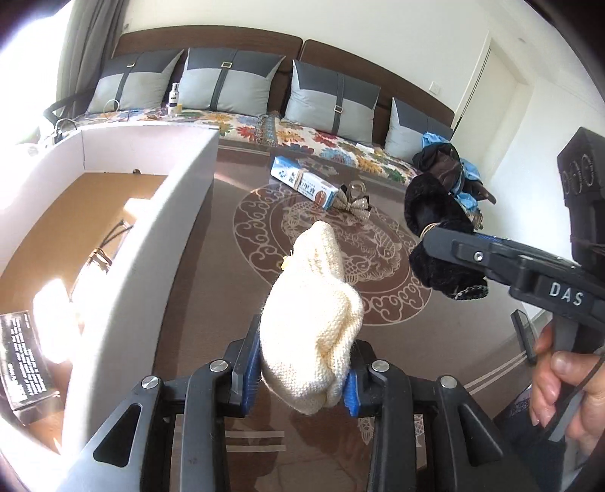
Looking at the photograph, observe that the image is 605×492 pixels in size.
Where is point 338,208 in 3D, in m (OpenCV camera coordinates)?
(0.081, -0.104, 0.439)

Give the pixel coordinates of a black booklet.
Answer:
(22, 359)

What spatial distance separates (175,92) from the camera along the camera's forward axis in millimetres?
754

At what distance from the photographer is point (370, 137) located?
1.269 meters

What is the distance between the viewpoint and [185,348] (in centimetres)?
18.9

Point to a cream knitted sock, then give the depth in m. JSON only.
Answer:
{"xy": [313, 314], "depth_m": 0.098}

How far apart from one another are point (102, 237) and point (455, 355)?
1.718ft

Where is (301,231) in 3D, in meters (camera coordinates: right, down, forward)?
(0.008, -0.048, 0.355)

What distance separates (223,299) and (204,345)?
5.6 cm

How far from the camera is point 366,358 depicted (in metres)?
0.091

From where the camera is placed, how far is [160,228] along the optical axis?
6.35 inches

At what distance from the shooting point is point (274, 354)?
0.093 m

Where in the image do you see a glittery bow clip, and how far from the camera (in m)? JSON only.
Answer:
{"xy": [355, 200], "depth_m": 0.434}

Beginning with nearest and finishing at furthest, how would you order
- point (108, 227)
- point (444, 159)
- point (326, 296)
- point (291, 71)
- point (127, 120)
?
point (326, 296), point (108, 227), point (127, 120), point (291, 71), point (444, 159)

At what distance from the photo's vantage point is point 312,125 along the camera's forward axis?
1.142 m

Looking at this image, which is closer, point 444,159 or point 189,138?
point 189,138

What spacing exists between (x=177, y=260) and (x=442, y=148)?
5.241 feet

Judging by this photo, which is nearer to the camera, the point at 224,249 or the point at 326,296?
the point at 326,296

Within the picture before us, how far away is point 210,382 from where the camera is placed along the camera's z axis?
6.7cm

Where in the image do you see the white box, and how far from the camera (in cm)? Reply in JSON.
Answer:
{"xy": [166, 223], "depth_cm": 17.4}

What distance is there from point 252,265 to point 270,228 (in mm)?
81

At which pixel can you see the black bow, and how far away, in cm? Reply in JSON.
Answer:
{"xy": [435, 203], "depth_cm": 14.9}
